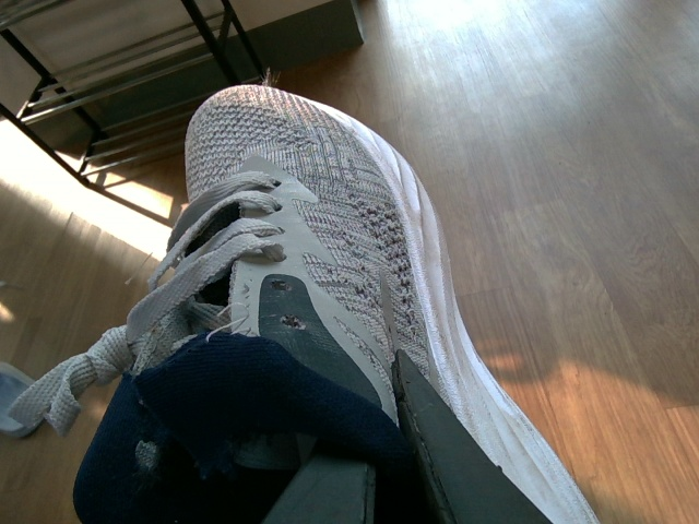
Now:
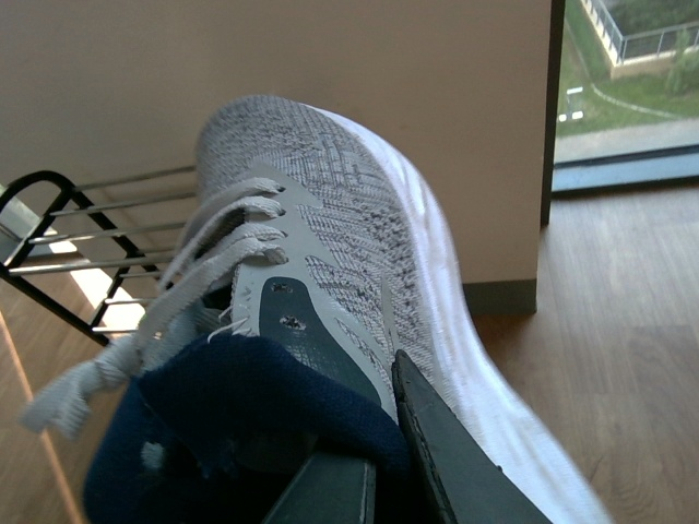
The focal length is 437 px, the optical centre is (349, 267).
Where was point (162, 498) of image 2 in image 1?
on the gripper
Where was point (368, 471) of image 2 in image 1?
on the gripper
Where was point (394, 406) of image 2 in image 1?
on the gripper
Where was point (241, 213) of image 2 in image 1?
moved
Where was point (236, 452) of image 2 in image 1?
on the gripper
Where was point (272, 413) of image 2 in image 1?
on the gripper
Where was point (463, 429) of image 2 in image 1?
on the gripper
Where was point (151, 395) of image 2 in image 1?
on the gripper
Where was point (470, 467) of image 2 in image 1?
on the gripper
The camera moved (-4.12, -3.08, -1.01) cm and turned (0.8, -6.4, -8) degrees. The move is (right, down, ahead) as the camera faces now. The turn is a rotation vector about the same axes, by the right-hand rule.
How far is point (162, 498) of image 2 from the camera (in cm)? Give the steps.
In image 1: it moves with the camera, so can't triangulate
Depth ≈ 9.0 cm
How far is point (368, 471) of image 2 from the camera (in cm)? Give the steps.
In image 1: it moves with the camera, so can't triangulate
Depth ≈ 6.3 cm
